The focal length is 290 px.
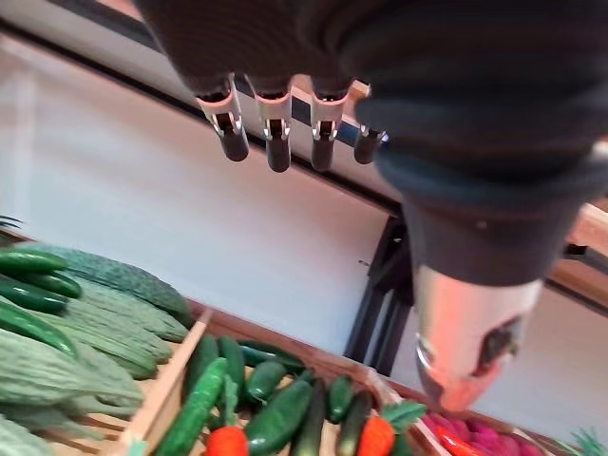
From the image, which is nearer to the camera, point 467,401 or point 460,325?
point 460,325

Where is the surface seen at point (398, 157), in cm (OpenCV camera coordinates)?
(1.9, -1.8, 6.4)

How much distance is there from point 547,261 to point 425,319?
37 millimetres

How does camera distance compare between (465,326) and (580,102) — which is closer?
(580,102)

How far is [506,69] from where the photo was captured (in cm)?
4.5

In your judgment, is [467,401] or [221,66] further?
[467,401]

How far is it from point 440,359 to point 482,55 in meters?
0.08

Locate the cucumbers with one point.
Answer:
[279,418]

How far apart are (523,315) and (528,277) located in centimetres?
1.8

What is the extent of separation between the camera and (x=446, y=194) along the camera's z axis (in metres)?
0.06

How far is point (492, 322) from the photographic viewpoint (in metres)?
0.07

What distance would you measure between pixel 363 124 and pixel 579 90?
0.127 feet

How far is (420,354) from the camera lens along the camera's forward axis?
3.99 inches

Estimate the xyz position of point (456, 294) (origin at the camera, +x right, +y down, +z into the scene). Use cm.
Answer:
(3.6, 1.5, 7.2)

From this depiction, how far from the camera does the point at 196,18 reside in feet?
0.20

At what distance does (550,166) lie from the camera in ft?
0.16

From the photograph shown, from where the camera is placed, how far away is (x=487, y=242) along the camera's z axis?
58 millimetres

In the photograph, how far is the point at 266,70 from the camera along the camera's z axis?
77mm
